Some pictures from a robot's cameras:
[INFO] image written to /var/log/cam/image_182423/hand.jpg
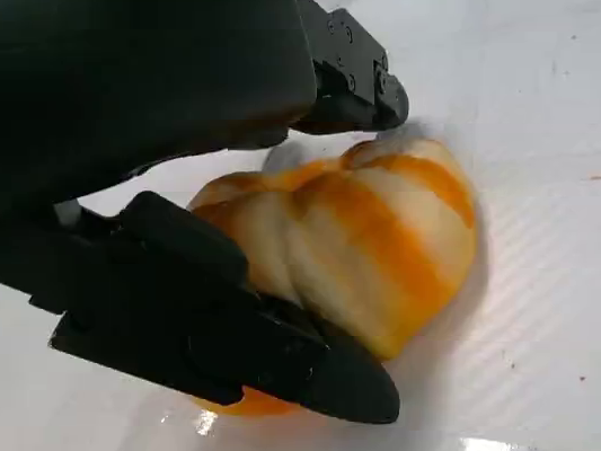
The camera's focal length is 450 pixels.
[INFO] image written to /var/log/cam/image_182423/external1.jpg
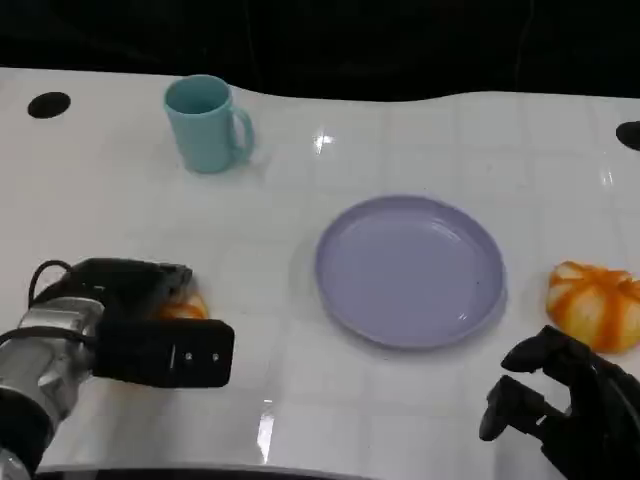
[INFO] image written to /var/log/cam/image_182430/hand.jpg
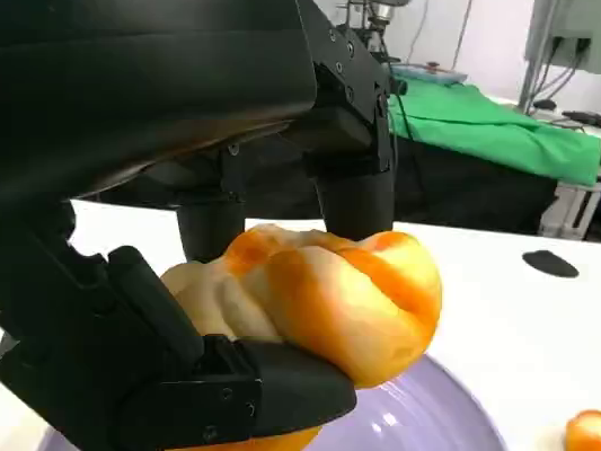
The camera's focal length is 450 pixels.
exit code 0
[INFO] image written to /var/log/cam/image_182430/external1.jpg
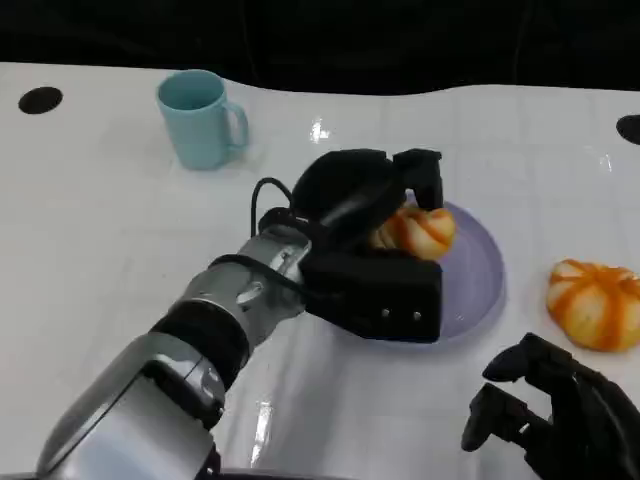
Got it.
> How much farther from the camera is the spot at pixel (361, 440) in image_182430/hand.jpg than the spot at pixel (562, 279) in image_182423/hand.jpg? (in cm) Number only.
10.8
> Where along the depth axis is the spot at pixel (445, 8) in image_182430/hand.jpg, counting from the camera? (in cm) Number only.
182.8
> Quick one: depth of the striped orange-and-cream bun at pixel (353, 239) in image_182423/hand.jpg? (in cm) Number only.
11.6
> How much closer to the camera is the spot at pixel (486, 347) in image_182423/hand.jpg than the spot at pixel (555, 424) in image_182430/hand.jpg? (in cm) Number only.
13.9
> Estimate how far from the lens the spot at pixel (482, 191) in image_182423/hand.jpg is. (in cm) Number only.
15.0
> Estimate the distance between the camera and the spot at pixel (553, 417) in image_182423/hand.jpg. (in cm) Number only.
9.8
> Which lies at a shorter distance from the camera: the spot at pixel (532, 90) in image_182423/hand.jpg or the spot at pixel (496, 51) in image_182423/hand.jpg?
spot at pixel (532, 90) in image_182423/hand.jpg
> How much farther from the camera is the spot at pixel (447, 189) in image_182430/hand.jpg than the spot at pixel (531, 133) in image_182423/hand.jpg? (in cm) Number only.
56.5
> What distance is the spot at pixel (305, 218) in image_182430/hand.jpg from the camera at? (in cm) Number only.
73.1
